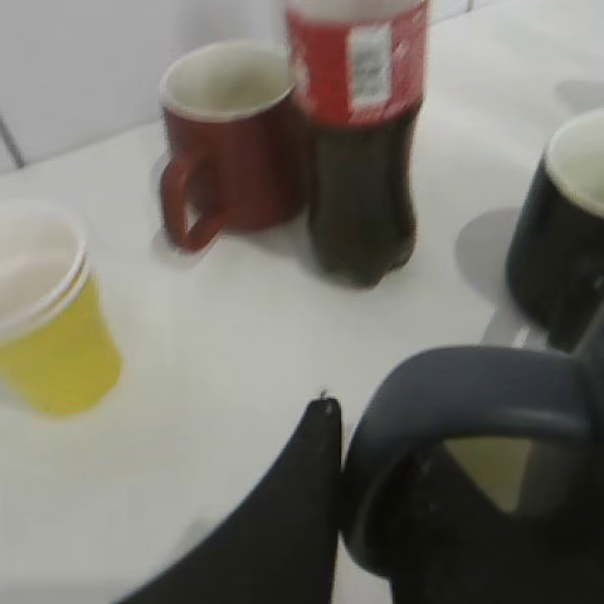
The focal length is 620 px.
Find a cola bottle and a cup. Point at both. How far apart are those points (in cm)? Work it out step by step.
Cola bottle: pixel (357, 50), depth ~ 23.8 cm
Cup: pixel (232, 173), depth ~ 34.1 cm
Gap in the image plane ~ 7.3 cm
Depth gap = 34.1 - 23.8 = 10.3 cm
Total distance = sqrt(gap in the image plane**2 + depth gap**2) = sqrt(7.3**2 + 10.3**2) = 12.6 cm
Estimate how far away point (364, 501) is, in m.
0.094
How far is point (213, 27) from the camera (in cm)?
45.1
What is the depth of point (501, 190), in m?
0.401
